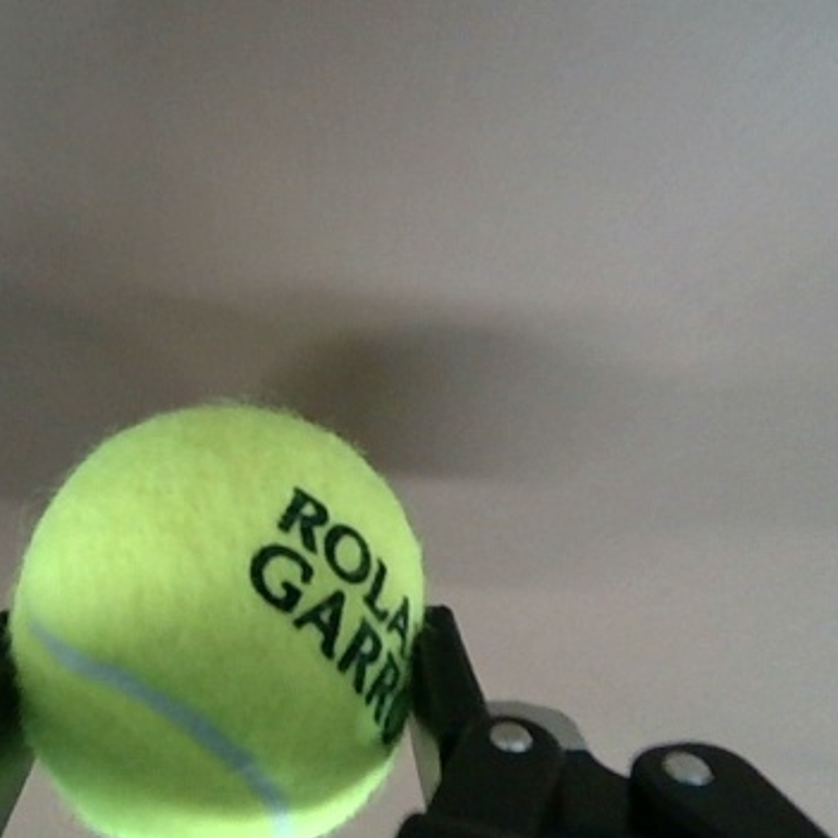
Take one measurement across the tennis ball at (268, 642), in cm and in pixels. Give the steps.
Real size ≈ 5.9 cm
Opposite edges: (14, 605), (406, 663)
Apparent size = √((406 − 14)² + (663 − 605)²) = 396 px
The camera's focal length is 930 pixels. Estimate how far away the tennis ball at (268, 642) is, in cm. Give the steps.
Depth = focal length × real size / apparent size = 930 × 5.9 / 396 = 13.9 cm
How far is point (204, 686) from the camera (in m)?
0.125
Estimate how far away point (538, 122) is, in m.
0.156
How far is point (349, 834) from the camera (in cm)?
27.0
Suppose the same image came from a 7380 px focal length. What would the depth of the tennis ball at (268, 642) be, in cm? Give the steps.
Depth = focal length × real size / apparent size = 7380 × 5.9 / 396 = 110.0 cm
